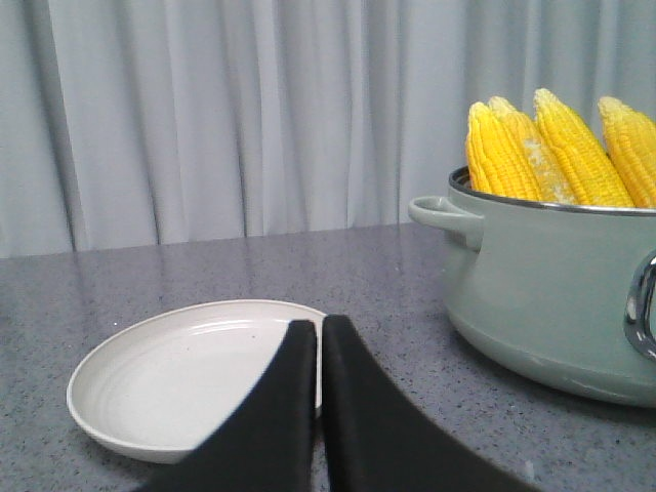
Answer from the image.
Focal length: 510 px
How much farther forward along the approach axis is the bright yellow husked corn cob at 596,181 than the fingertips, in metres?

0.307

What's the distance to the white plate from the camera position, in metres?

0.365

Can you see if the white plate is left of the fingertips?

Yep

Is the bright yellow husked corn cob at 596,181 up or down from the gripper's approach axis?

down

